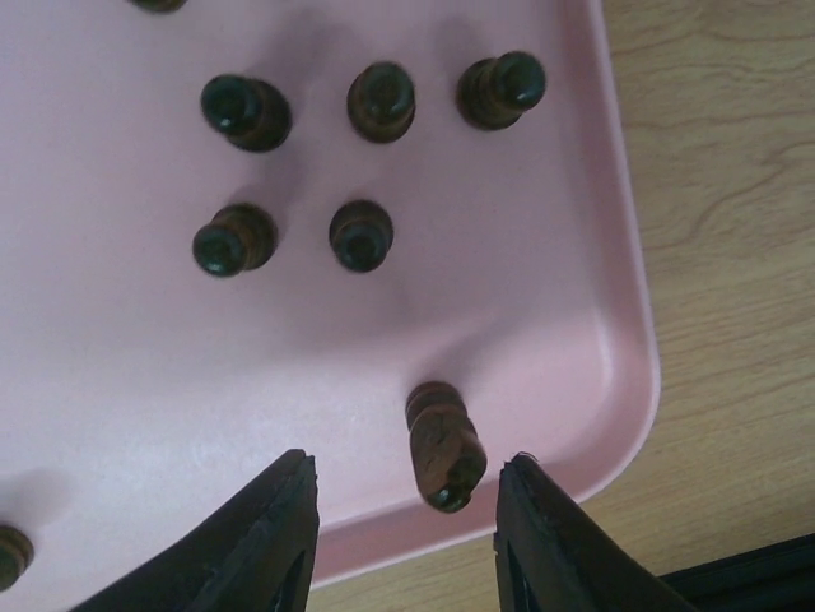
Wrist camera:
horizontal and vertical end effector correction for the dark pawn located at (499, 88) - 2 centimetres right, 7 centimetres up
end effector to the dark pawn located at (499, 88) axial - 3 centimetres
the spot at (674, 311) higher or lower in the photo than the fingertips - higher
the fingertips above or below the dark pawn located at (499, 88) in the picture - below
